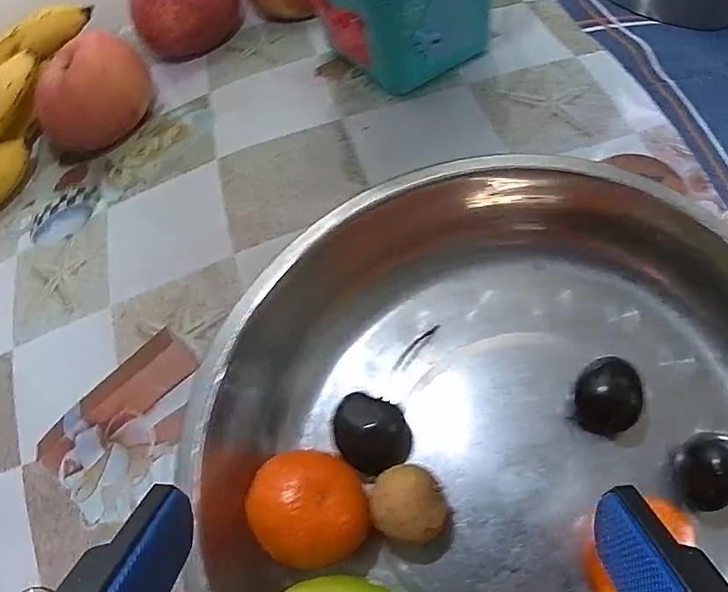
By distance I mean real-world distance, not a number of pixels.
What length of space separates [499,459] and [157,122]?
0.849 feet

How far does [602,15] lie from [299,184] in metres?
0.217

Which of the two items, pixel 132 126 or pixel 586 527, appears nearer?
pixel 586 527

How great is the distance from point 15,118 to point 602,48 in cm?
35.6

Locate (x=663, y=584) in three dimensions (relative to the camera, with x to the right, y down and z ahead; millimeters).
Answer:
(50, 47, 69)

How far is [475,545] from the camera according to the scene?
0.548ft

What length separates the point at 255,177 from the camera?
0.251 meters

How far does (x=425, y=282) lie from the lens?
0.208 m

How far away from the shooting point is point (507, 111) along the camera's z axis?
247 millimetres

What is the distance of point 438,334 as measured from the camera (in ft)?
0.661

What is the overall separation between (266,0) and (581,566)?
33.6 centimetres

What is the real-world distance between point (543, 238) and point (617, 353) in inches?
2.11

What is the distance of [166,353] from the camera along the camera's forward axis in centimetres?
21.9

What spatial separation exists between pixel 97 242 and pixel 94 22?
20.8 centimetres

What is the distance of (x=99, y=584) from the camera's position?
7.0 cm

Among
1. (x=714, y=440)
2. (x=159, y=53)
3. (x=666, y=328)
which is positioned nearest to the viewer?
(x=714, y=440)

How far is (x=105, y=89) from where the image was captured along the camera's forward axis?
0.252m

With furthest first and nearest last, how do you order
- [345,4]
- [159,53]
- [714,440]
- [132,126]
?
[159,53]
[132,126]
[345,4]
[714,440]

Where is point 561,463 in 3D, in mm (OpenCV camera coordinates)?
(70, 59, 174)

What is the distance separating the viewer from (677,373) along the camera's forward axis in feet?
0.582

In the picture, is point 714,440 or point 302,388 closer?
point 714,440

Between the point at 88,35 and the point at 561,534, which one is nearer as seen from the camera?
the point at 561,534

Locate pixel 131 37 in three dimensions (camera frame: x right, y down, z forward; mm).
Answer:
(-171, -192, 334)
